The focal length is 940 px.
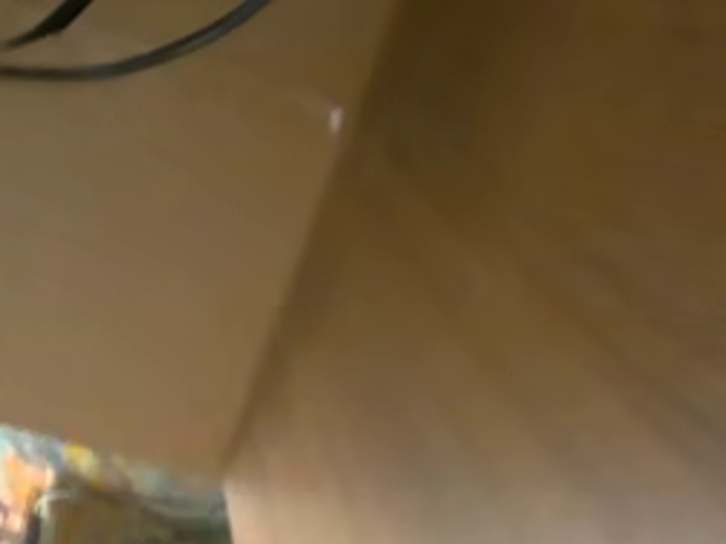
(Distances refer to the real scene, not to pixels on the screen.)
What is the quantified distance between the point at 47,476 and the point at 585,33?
6.786 feet

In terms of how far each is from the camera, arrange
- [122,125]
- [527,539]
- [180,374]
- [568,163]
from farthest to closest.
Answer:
1. [180,374]
2. [122,125]
3. [568,163]
4. [527,539]

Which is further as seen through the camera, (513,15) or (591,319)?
(513,15)

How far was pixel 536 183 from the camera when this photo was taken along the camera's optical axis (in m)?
0.523

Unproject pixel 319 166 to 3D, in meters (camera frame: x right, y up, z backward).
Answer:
(-0.041, 0.093, -0.838)

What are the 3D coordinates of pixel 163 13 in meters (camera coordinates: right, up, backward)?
(-0.164, 0.213, -0.755)

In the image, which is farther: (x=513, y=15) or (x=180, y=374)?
(x=180, y=374)

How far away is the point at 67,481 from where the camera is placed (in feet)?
7.416

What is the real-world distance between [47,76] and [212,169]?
0.162 meters

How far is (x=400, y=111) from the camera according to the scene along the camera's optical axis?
0.741 meters

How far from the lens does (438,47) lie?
707 millimetres

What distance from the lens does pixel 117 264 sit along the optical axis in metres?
0.826

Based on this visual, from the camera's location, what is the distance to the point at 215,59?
2.560 feet

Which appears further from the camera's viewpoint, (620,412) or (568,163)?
(568,163)

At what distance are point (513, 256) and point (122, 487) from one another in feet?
6.308

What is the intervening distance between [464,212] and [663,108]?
171 mm

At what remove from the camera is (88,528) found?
2133mm

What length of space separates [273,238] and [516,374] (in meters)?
0.405

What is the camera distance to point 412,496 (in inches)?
21.83

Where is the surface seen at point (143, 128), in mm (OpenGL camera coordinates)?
(-188, 123, -787)

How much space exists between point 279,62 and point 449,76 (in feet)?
0.604

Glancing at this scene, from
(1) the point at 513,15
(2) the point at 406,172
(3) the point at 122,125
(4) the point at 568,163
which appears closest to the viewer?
(4) the point at 568,163

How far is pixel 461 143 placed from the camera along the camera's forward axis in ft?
2.053
